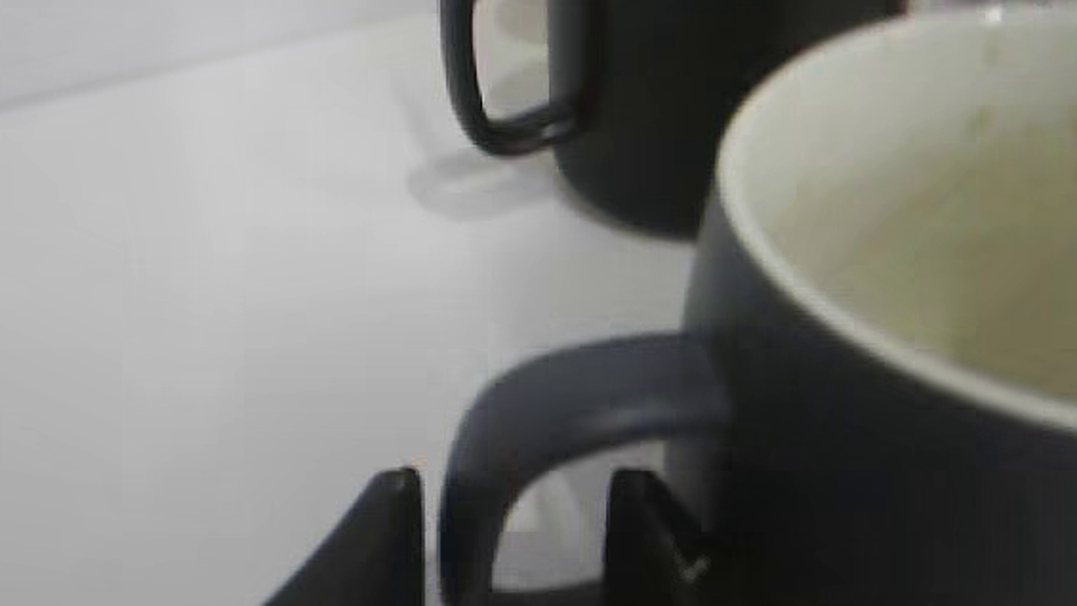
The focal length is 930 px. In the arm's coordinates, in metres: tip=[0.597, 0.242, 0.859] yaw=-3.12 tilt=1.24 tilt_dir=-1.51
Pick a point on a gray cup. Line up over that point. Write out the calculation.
Gray cup: pixel (908, 414)
Spot straight below the gripper: (509, 563)
Gap right in the picture ≈ 0.040 m
Gap up in the picture ≈ -0.009 m (measured in the arm's xy plane; from this camera angle, the point appears above the landing spot)
Picture right, in the arm's axes = (cos(yaw), sin(yaw)) = (cos(-3.12), sin(-3.12)) = (-1.000, -0.022)
Picture up, in the arm's axes = (-sin(yaw), cos(yaw)) = (0.022, -1.000)
Move = gap right × picture right + gap up × picture up = 0.040 × (-1.000, -0.022) + (-0.009) × (0.022, -1.000) = (-0.040, 0.008) m
Target = tip + move = (0.597, 0.242) + (-0.040, 0.008) = (0.557, 0.250) m
Length of the move = √((-0.040)² + 0.008²) = 0.041 m
Lined up already (within 0.02 m)? 0.041 ≥ 0.02, so no
